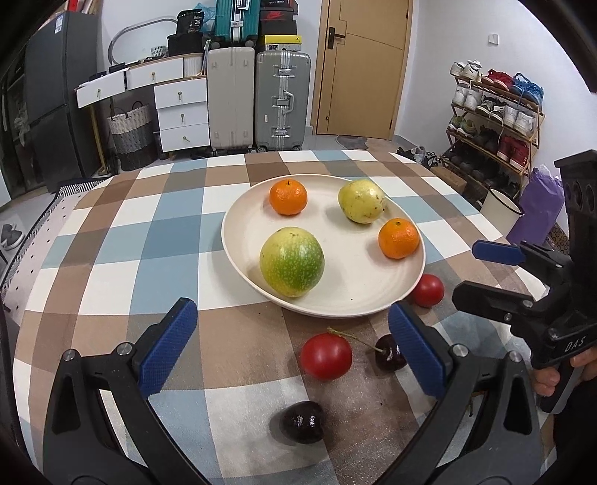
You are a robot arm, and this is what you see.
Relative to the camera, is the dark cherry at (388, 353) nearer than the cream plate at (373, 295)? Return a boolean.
true
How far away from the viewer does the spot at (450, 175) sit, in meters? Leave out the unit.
1.438
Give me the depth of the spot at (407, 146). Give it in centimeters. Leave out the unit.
250.3
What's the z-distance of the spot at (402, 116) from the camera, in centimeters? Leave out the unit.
250.0
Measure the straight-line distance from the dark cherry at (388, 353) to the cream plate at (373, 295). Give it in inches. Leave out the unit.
2.8
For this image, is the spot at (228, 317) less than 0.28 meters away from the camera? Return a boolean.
true
